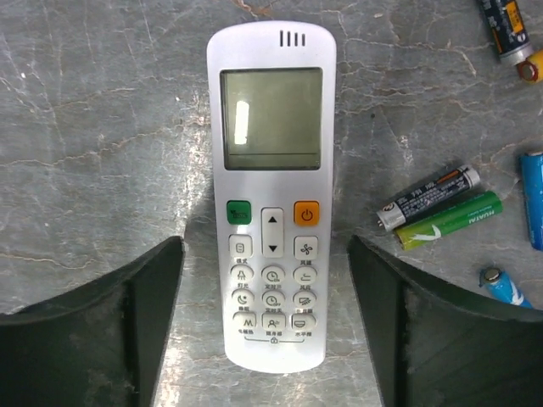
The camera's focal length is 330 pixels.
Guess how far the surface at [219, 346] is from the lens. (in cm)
The depth is 17.4 centimetres.
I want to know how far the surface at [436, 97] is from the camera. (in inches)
I'd say 5.2 inches.
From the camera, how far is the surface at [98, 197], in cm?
About 15.6 centimetres.
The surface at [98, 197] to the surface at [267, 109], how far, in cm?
Approximately 9.3 centimetres.
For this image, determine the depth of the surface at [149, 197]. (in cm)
Somewhere near 15.4 centimetres.
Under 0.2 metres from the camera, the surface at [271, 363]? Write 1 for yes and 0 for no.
1
